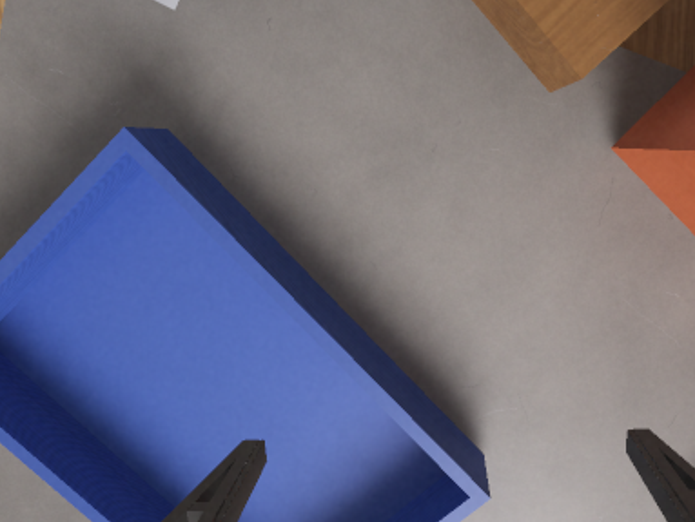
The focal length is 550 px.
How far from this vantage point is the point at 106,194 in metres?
0.18

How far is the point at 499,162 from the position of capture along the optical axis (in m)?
0.17

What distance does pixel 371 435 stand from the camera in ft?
0.66

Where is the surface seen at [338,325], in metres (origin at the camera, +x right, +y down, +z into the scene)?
(-0.002, 0.021, 0.181)

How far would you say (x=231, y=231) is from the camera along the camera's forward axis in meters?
0.17

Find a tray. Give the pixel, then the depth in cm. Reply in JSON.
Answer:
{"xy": [195, 370], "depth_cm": 20.5}

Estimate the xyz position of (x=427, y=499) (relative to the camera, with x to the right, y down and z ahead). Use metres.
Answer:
(0.029, 0.087, 0.195)

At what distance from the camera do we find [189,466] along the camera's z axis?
214mm

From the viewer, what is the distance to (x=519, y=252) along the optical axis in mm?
181

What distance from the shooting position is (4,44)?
0.19 m

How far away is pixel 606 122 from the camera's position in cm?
16.7
